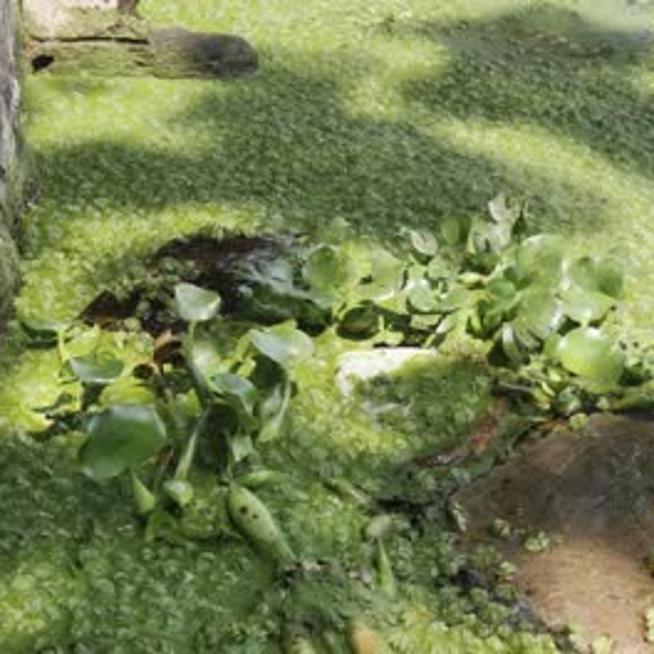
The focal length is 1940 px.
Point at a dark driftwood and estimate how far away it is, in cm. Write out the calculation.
Position in the image: (147, 55)
Endpoints: (28, 55), (253, 55)
Size in the image = 253 − 28 = 225 px
Actual size ≈ 30.3 cm
Depth = focal length × actual size ÷ size in the image = 1940 × 30.3 ÷ 225 = 261.3 cm
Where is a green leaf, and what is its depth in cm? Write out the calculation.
Position in the image: (120, 439)
Endpoints: (82, 466), (157, 414)
Size in the image = √((157 − 82)² + (466 − 414)²) = 91 px
Actual size ≈ 8.2 cm
Depth = focal length × actual size ÷ size in the image = 1940 × 8.2 ÷ 91 = 174.8 cm
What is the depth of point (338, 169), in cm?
241.4
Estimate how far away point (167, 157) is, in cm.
237.6
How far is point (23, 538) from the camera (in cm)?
172.0
